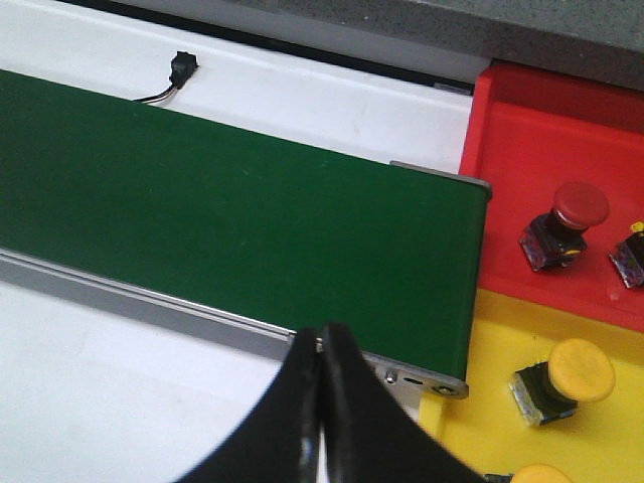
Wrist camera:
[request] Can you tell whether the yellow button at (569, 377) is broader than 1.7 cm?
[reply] Yes
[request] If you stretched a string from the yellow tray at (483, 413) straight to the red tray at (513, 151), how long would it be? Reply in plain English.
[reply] As the crow flies, the yellow tray at (483, 413) to the red tray at (513, 151) is 25 cm.
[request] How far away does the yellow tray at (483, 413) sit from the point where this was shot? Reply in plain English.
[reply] Looking through the camera, the yellow tray at (483, 413) is about 35 cm away.
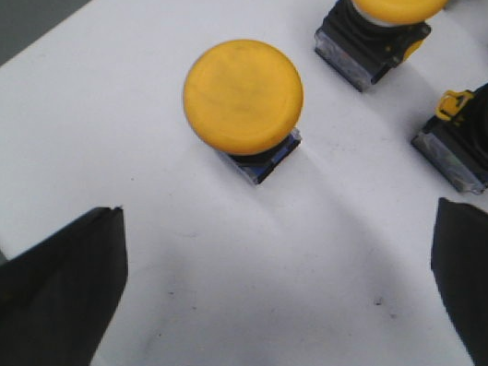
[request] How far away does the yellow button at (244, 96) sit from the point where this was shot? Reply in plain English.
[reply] Looking through the camera, the yellow button at (244, 96) is about 14 cm away.
